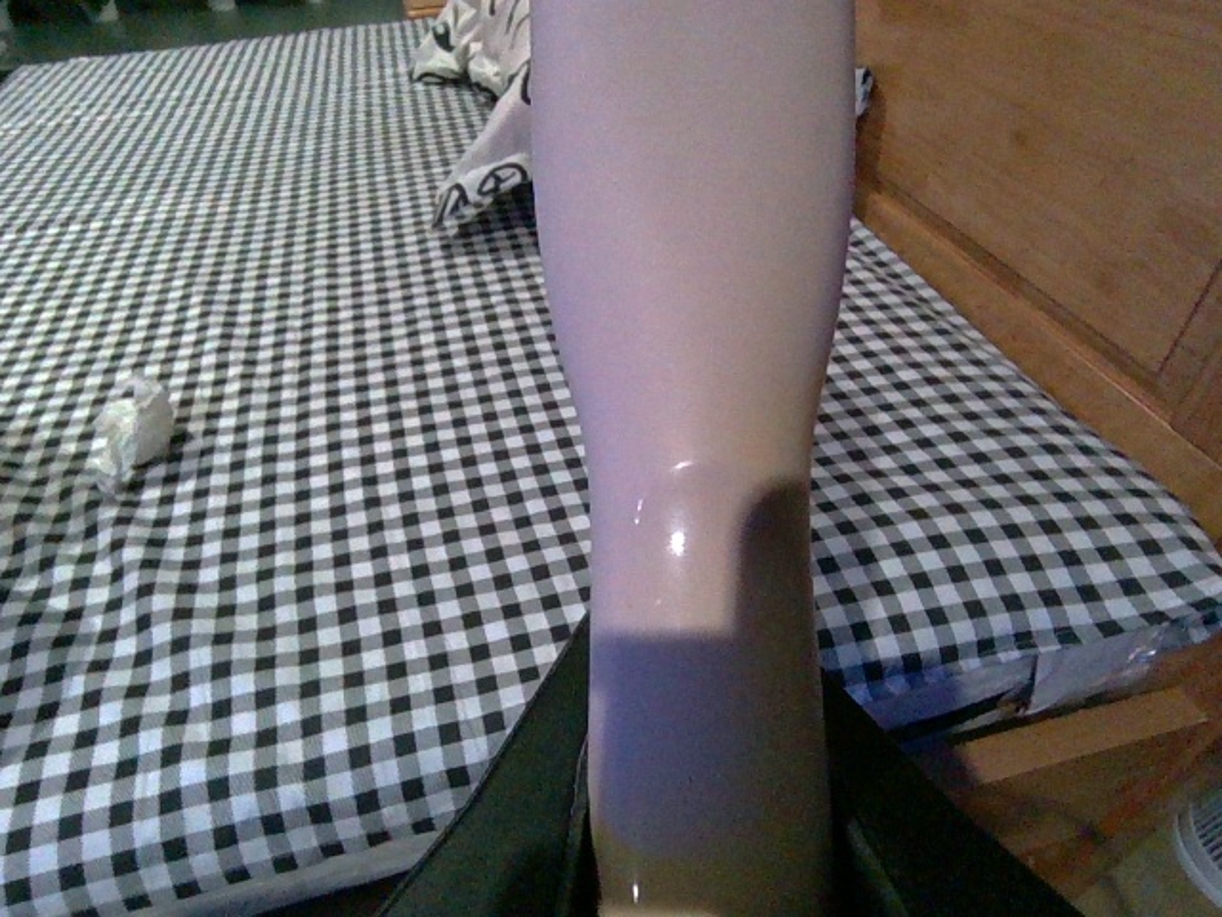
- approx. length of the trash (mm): 71
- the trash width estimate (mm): 46
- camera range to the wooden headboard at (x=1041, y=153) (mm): 538
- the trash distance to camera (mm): 497
